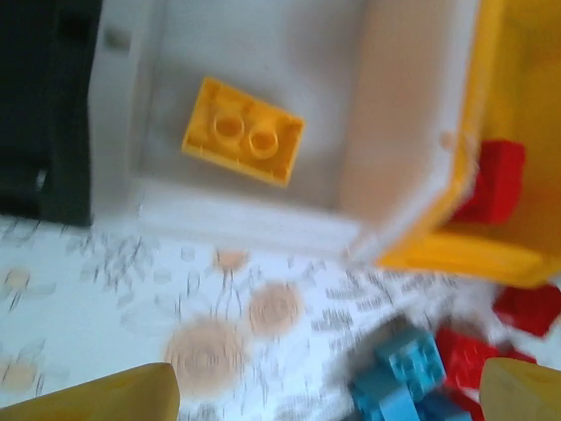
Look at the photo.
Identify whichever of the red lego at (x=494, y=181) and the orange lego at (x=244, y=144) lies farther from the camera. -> the red lego
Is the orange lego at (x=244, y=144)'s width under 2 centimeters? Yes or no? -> no
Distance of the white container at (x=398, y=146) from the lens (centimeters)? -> 16.3 centimeters
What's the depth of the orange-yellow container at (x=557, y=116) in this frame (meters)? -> 0.230 meters
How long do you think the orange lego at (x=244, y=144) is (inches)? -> 1.9 inches
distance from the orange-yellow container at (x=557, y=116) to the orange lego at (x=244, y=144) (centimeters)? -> 18.8 centimeters
